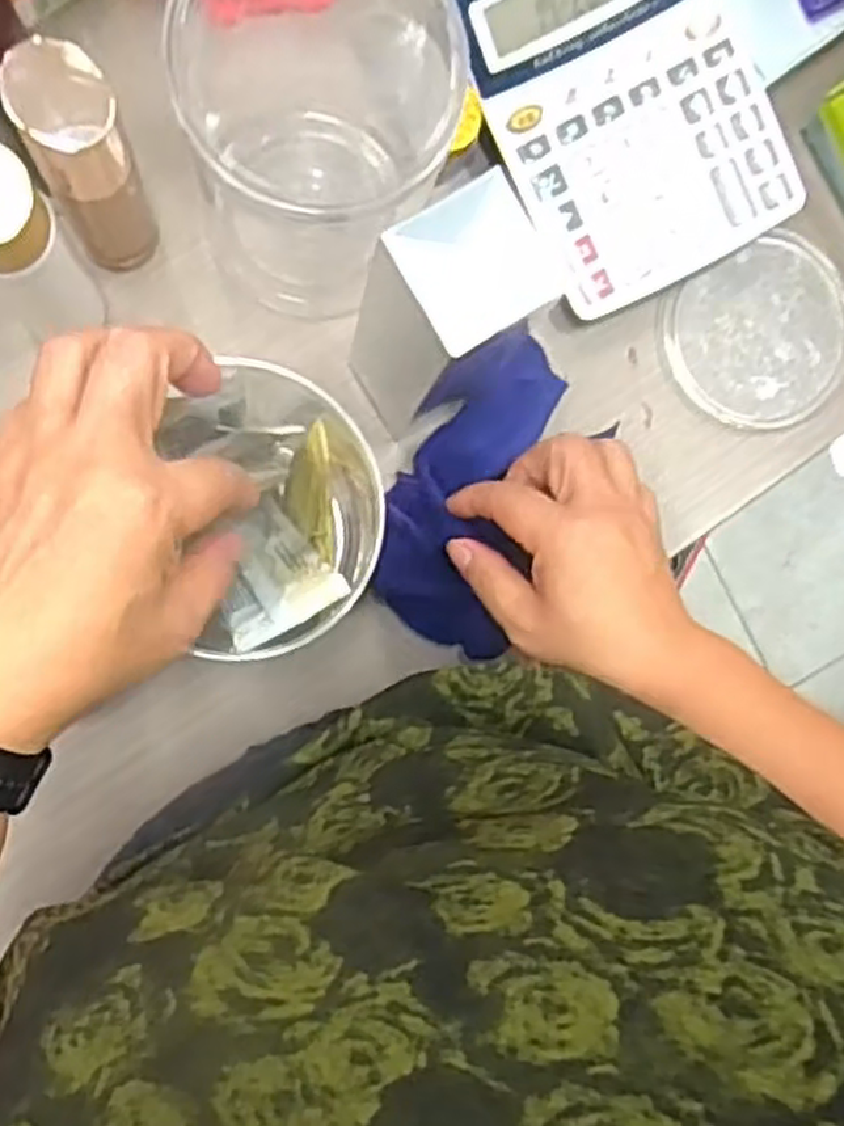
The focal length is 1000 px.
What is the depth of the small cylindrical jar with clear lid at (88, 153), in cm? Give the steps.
Edge pixels: (27, 38), (145, 264)
True span ≈ 10.9 cm
Span in pixels = √((145 - 27)² + (264 - 38)²) = 255 px
Depth = focal length × true span / span in pixels = 1000 × 10.9 / 255 = 42.7 cm
